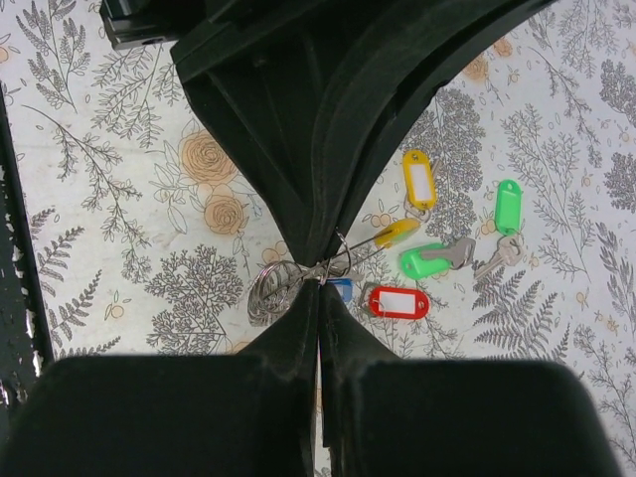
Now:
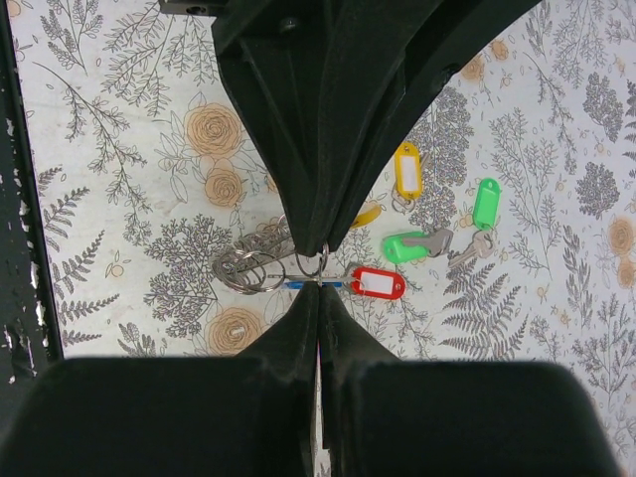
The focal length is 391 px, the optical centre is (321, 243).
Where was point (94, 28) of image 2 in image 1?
[82, 65]
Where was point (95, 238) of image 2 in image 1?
[93, 279]
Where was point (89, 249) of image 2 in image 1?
[87, 291]
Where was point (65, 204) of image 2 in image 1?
[59, 245]
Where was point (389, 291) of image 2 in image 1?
[411, 310]
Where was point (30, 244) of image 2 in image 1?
[24, 291]
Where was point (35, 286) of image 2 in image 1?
[31, 335]
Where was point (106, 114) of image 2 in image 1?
[98, 150]
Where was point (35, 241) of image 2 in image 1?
[30, 288]
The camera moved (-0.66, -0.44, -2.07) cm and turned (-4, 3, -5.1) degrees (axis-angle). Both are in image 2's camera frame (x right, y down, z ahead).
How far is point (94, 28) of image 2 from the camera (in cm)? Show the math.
In image 1: (82, 65)
Lens distortion: small
Corrected for the turn = (82, 65) rotated by (4, -3, 5.1) degrees = (63, 1)
Shift in x = 63 - 94 = -31 px
Pixels from centre = 63 - 321 = -258 px
Depth = (focal length * move right - pixels from centre * move ahead) / shift = (391 * (-0.66) - (-258) * (-2.07)) / (-31) = (-258.06 - 534.06) / (-31) = -792.12 / (-31) = 25.6 cm
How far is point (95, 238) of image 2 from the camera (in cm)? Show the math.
In image 1: (93, 279)
Lens distortion: small
Corrected for the turn = (93, 279) rotated by (4, -3, 5.1) degrees = (64, 230)
Shift in x = 64 - 95 = -31 px
Pixels from centre = 64 - 321 = -257 px
Depth = (focal length * move right - pixels from centre * move ahead) / shift = (391 * (-0.66) - (-257) * (-2.07)) / (-31) = (-258.06 - 531.99) / (-31) = -790.05 / (-31) = 25.5 cm
